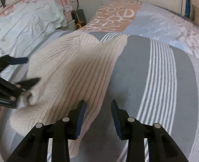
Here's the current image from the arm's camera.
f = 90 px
**Estimate the distance between the camera and the grey striped bedspread at pixel (163, 77). Answer in centimeters. Roughly is fine.**
I'd say 18 centimeters.

**Estimate the distance between the camera and pixel (165, 70). Answer in centimeters. Roughly is fine.**
I'd say 19 centimeters.

**Estimate the distance between the camera and pixel (105, 129). Answer in centimeters. Roughly is fine.**
I'd say 15 centimeters.

